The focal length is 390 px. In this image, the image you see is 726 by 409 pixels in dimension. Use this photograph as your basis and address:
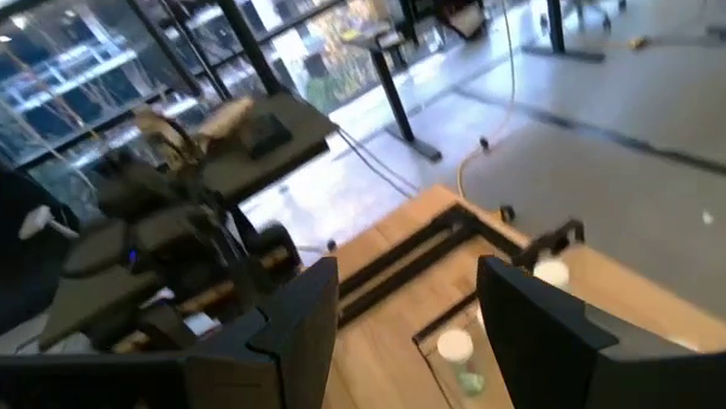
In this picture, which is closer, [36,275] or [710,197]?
[710,197]

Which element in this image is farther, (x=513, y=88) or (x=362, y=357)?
(x=513, y=88)

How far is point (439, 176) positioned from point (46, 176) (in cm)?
310.6

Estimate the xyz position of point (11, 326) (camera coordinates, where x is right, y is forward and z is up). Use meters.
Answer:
(-1.696, 1.925, -0.588)

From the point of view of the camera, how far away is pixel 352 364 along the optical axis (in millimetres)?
570

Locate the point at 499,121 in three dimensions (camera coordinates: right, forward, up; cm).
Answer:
(92.8, 260.4, 56.3)

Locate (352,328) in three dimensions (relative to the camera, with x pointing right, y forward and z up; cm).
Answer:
(-1.6, 62.1, -19.7)

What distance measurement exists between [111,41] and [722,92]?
4032mm

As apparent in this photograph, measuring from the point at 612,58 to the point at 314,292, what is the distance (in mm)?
3279

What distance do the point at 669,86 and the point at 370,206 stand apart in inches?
74.07

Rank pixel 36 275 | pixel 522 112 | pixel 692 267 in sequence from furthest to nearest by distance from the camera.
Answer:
pixel 522 112, pixel 36 275, pixel 692 267

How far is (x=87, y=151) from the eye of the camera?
10.676 feet

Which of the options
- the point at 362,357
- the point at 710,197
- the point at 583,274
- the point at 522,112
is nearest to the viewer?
the point at 583,274

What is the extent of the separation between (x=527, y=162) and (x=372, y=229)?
1.67 meters

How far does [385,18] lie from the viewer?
8.219ft

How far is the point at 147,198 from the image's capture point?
0.38 meters

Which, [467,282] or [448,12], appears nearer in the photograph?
[467,282]

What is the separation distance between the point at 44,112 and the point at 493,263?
3929 millimetres

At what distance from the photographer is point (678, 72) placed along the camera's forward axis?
2230mm

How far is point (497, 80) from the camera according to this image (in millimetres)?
3063

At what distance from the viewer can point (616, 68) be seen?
253.6 cm

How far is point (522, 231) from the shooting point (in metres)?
1.78

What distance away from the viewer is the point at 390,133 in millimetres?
3076
